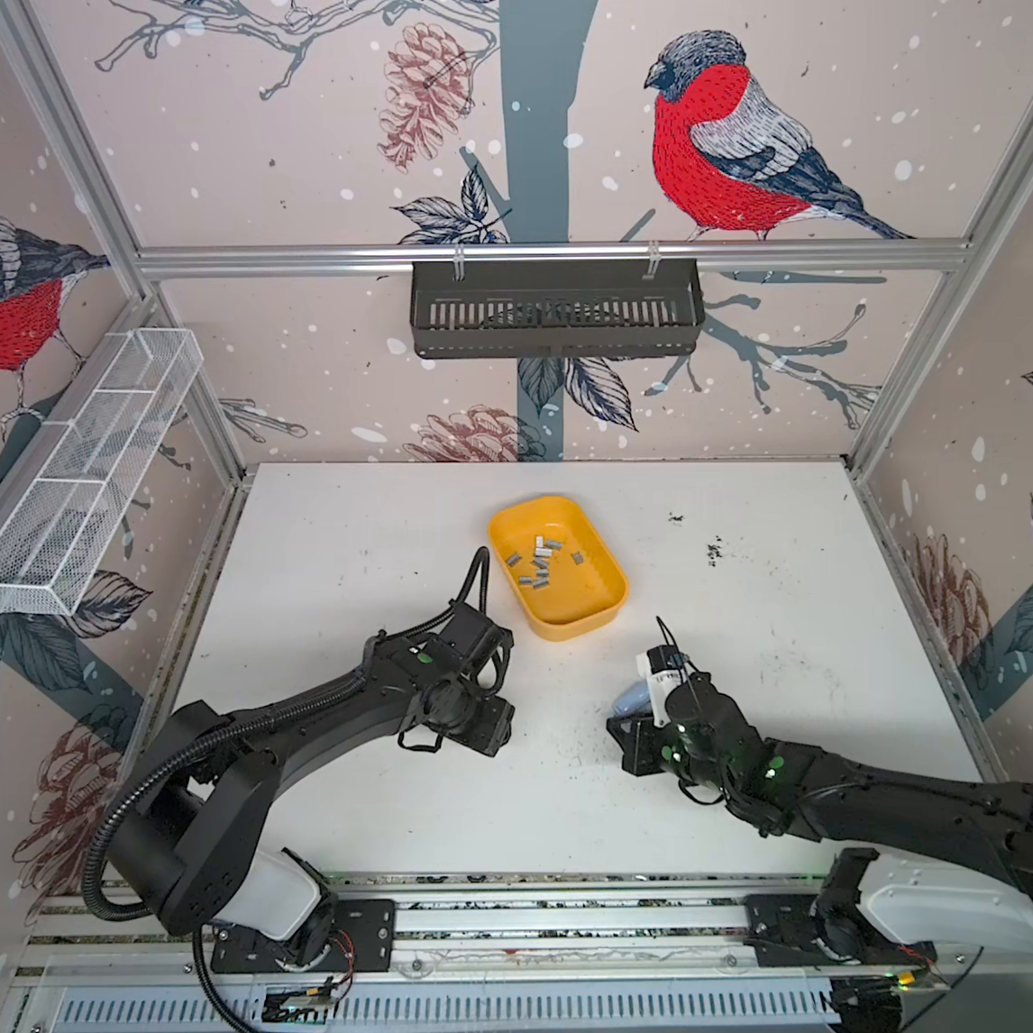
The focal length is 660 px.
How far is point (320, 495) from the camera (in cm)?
121.1
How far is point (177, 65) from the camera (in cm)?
78.1
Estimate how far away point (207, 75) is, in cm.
78.5
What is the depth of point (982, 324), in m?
1.013
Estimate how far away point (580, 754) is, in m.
0.888
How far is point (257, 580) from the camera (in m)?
1.083
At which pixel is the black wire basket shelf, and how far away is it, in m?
(484, 314), 1.080 m
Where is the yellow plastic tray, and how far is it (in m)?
(562, 578), 1.076 m
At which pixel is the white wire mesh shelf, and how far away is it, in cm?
(39, 554), 71.6 cm
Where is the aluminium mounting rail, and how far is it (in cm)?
(559, 931), 76.4 cm
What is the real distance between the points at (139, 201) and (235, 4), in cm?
29.5
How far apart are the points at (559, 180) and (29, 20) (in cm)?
63.0
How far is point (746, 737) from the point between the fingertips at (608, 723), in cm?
22.8
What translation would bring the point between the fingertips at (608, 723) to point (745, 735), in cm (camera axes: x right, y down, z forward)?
11.0, -4.8, -19.3
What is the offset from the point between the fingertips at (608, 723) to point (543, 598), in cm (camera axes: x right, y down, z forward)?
-7.6, -14.0, 18.3
